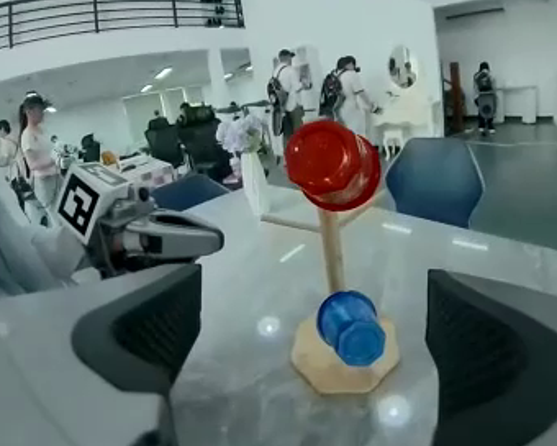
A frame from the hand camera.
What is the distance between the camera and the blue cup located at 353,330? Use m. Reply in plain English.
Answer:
Approximately 0.24 m.
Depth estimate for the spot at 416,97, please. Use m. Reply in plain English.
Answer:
It's roughly 2.60 m from the lens.
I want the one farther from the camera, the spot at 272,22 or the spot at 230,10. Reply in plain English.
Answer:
My answer is the spot at 230,10.
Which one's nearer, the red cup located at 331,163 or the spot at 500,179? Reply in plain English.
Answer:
That's the red cup located at 331,163.
